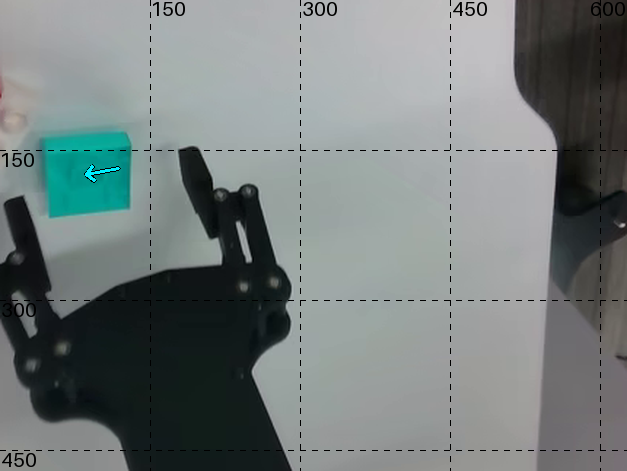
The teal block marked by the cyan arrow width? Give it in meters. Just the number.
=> 0.033
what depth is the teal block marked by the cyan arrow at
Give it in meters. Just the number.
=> 0.336
